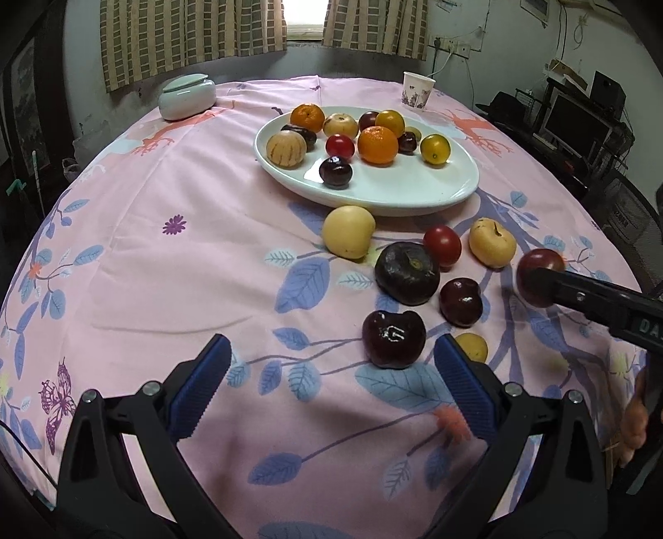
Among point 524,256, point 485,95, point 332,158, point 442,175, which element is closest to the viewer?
point 524,256

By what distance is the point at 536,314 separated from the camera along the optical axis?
16.0 centimetres

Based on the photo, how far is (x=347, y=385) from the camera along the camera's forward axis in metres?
0.13

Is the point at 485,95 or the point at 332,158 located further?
the point at 485,95

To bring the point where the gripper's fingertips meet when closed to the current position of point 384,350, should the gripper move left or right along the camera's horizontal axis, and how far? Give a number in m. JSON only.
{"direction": "right", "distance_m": 0.028}

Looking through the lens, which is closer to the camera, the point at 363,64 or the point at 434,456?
the point at 434,456

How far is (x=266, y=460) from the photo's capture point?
0.09 m

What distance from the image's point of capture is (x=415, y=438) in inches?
4.11

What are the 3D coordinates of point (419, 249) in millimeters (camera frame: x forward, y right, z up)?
(171, 62, 9)

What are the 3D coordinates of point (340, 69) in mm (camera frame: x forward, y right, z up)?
(940, 41, 905)

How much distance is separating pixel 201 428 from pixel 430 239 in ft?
0.63

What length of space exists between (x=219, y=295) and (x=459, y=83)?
4.899 ft

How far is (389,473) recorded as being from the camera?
0.09 metres

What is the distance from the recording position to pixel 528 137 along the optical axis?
0.79 meters

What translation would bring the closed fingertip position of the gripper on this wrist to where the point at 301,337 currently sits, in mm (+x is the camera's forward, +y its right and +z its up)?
(14, -17, -9)

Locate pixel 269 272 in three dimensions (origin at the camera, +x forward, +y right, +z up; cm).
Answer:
(17.3, -4.3, -0.6)

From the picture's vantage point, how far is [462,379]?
0.08m

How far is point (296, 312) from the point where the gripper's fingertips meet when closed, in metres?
0.03

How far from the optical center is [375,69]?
0.95 metres

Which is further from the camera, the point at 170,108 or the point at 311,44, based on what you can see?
the point at 311,44

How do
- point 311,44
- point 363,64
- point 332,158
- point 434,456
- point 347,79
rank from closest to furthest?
1. point 434,456
2. point 332,158
3. point 347,79
4. point 311,44
5. point 363,64

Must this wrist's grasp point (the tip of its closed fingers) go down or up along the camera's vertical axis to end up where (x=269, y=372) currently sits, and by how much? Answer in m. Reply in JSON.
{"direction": "down", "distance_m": 0.025}

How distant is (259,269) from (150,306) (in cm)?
8.8

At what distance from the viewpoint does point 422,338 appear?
0.13 m

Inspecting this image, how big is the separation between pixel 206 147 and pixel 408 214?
11.39 inches

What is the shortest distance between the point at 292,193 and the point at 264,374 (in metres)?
0.17

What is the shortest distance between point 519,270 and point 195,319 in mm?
214
